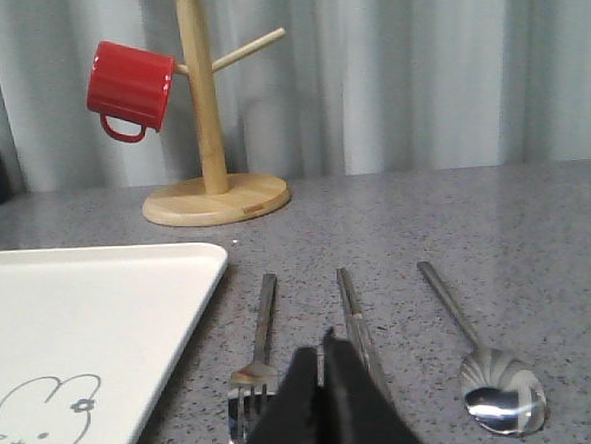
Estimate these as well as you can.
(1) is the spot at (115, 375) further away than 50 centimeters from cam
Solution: No.
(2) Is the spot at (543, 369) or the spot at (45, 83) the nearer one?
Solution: spot at (543, 369)
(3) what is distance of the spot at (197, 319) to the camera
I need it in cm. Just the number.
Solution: 34.9
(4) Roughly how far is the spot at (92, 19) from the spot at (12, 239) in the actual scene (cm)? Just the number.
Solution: 26.4
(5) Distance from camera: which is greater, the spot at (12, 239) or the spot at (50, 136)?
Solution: spot at (50, 136)
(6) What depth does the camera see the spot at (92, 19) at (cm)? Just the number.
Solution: 65.1
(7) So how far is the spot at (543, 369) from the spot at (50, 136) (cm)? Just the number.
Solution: 60.6
